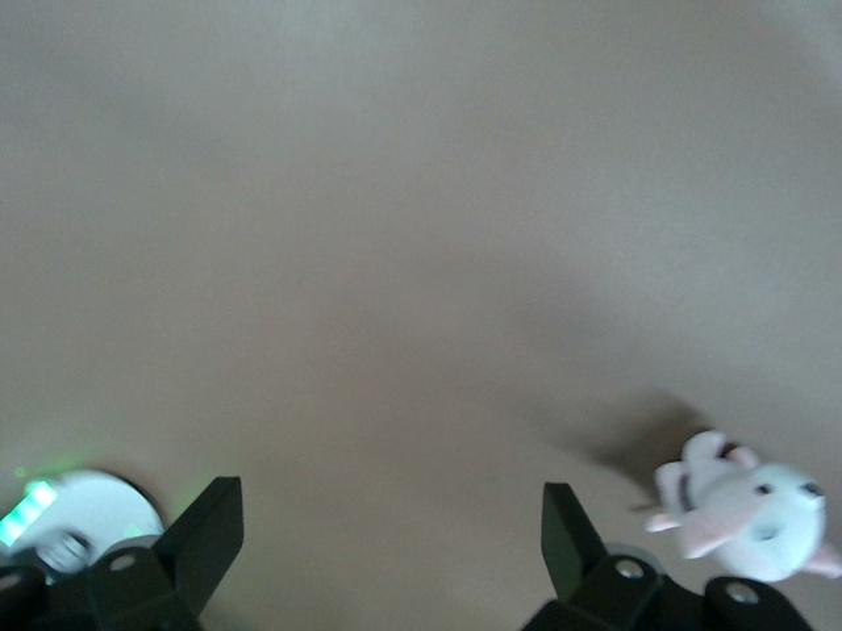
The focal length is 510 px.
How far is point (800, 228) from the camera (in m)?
0.51
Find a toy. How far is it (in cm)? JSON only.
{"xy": [746, 512], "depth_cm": 49.7}
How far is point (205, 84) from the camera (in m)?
0.49
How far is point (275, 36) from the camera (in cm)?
47.0
